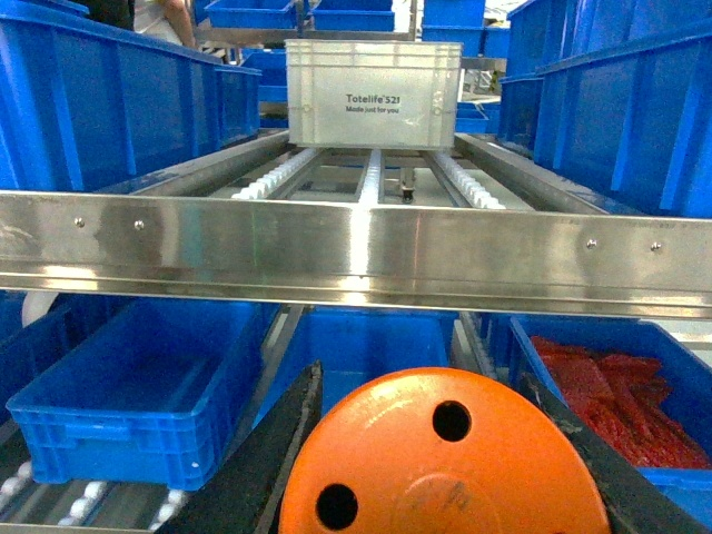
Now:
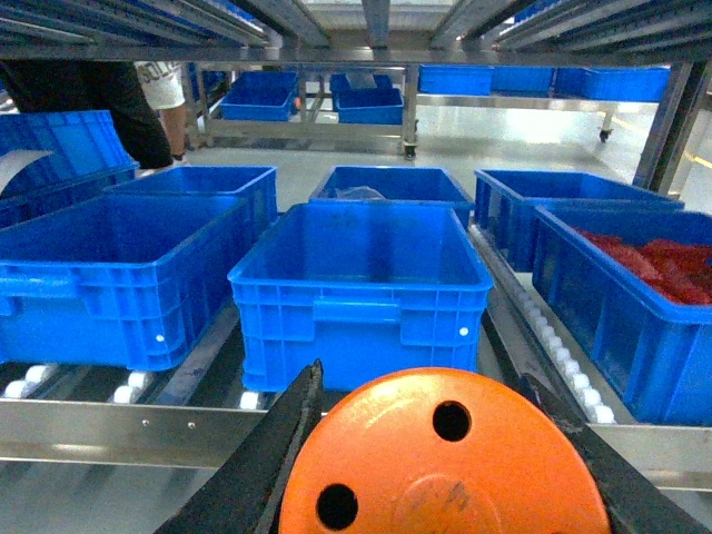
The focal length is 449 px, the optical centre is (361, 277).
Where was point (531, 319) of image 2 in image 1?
hidden
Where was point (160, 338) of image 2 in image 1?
[195, 465]
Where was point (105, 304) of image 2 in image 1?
[152, 441]
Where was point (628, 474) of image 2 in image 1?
on the gripper
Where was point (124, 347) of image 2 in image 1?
[166, 472]
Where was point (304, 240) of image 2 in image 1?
[310, 343]
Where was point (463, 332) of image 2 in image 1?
hidden
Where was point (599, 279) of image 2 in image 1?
hidden
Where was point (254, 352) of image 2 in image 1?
hidden
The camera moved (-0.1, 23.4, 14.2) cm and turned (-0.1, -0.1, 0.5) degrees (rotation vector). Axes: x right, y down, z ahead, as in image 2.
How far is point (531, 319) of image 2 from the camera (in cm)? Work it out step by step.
Same point in image 1: hidden, so can't triangulate
Depth: about 83.4 cm
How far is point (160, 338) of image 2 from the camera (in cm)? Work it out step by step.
Same point in image 1: (195, 465)
Lens distortion: small
Without the rotation = (195, 465) rotated by (0.1, 0.1, -0.5) degrees = (198, 465)
Disparity in y = 465 - 338 = 127 px
Pixels from centre = 465 - 277 = 188 px
Depth = (focal length * move down - pixels from centre * move ahead) / disparity = (449 * 23.4 - 188 * 14.2) / 127 = (10506.6 - 2669.6) / 127 = 7837 / 127 = 61.7 cm
